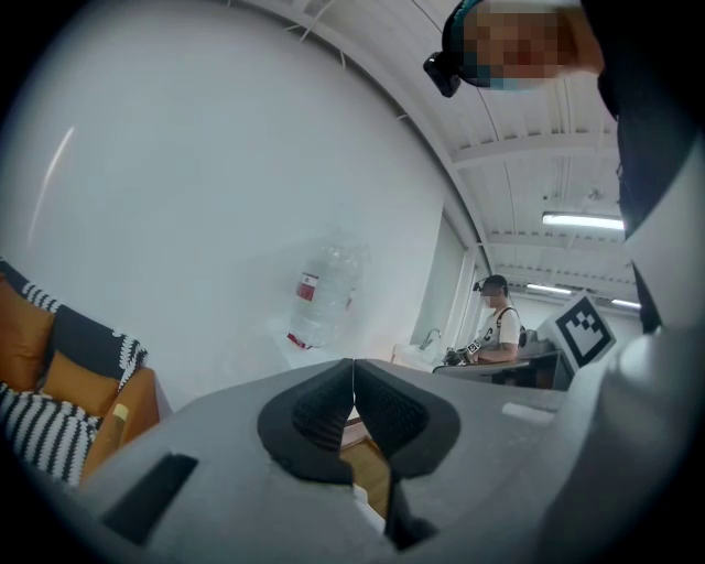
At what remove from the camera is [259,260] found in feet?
2.249

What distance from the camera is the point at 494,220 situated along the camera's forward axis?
231.2cm

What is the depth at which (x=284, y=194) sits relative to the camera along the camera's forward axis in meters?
0.711

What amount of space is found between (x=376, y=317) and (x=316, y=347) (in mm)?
587

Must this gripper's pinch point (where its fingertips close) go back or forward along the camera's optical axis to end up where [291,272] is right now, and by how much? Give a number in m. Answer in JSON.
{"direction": "forward", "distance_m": 0.671}

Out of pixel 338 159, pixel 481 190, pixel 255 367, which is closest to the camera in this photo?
pixel 255 367

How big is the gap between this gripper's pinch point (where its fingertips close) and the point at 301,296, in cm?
58.2

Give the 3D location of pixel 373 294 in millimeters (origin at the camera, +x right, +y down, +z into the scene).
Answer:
(143, 105, 1136)

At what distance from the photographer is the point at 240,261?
636 mm

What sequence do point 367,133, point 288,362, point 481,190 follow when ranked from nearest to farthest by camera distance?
point 288,362
point 367,133
point 481,190

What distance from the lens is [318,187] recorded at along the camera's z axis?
80.8 centimetres

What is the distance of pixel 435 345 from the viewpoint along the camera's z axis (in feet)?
5.632

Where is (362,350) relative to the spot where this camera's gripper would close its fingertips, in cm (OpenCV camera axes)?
(6.1, 46.0, 102.7)

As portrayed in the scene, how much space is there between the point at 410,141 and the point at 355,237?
1.311 meters

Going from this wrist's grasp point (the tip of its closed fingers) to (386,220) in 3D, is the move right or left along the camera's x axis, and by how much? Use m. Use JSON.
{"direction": "right", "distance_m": 0.226}

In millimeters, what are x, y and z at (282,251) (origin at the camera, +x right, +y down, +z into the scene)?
(-333, -131, 743)

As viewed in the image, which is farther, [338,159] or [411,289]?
[411,289]

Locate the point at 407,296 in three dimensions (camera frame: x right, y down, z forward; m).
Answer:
(0.468, 0.152, 1.406)

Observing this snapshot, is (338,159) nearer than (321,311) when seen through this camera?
No

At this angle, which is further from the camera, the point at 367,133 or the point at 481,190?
the point at 481,190

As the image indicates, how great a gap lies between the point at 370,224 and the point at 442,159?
4.279 ft

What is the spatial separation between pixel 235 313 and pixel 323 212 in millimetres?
658

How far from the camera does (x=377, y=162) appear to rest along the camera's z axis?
1027 mm

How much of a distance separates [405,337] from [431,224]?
1.159 metres

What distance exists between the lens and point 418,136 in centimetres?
132.7

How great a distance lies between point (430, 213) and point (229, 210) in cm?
165.8

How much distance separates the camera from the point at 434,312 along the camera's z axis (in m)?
2.150
